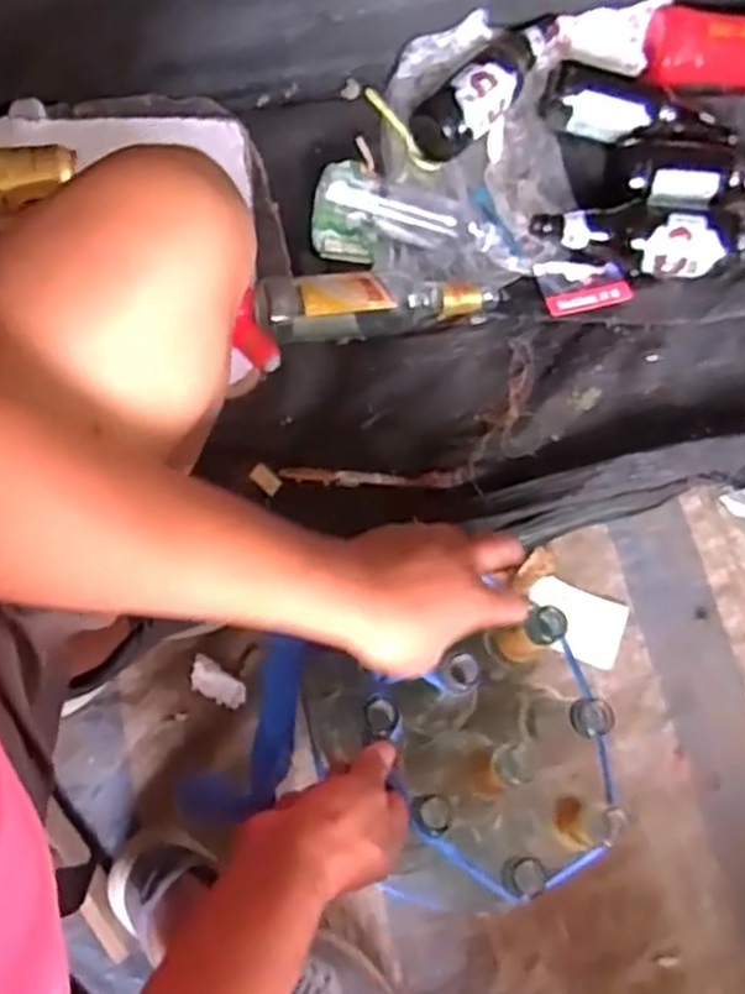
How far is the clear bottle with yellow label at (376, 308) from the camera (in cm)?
96.7
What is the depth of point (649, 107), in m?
0.997
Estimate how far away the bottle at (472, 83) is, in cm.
102.9
